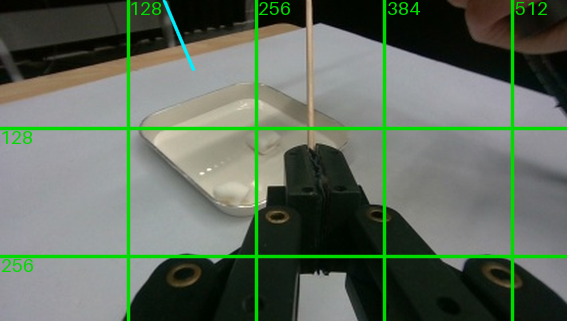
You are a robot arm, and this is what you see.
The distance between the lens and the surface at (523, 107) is 39.2 cm.
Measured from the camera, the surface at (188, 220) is 20.5 cm away.
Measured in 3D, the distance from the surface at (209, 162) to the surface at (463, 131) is 28.4 cm.
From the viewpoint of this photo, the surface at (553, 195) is 26.0 cm away.
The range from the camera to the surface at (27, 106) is 29.5 cm.
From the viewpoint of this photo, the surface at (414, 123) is 33.4 cm away.
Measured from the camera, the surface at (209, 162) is 25.0 cm away.
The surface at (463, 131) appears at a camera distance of 33.0 cm.
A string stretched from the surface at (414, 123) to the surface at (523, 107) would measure 18.9 cm.
